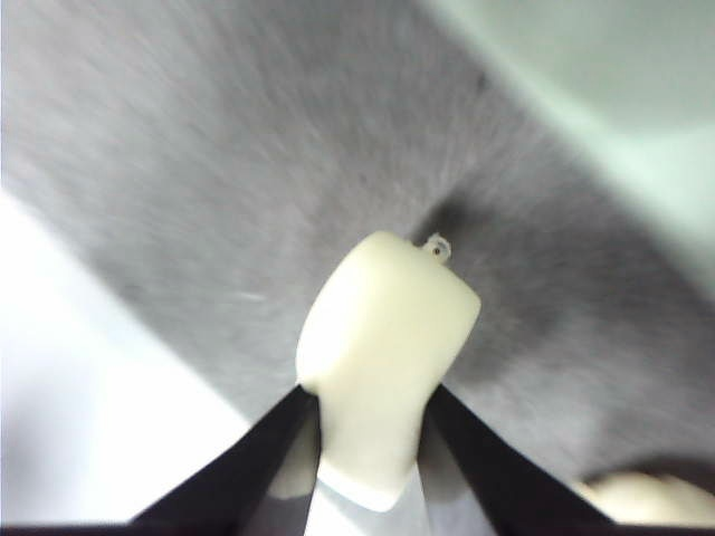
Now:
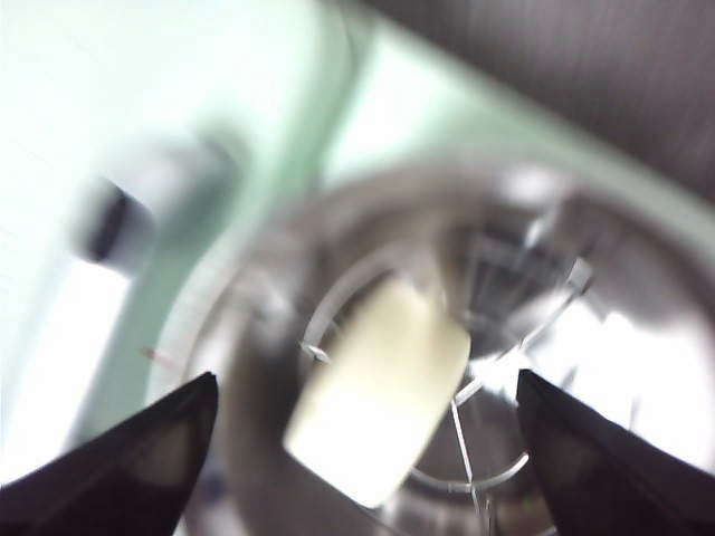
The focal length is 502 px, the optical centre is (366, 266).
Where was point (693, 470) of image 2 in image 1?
on the gripper
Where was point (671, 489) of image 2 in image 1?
on the gripper
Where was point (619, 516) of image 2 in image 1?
on the gripper
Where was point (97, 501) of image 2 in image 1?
on the gripper
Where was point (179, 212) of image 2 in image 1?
out of view
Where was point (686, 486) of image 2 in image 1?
on the gripper
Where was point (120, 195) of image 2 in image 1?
out of view
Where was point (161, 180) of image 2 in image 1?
out of view
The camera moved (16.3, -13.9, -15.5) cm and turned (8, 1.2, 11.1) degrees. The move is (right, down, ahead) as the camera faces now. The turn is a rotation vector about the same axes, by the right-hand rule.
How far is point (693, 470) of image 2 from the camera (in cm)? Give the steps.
Same point in image 1: it moves with the camera, so can't triangulate
Depth by eye ≈ 7.7 cm
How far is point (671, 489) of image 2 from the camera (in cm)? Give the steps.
Same point in image 1: it moves with the camera, so can't triangulate
Depth by eye ≈ 7.2 cm
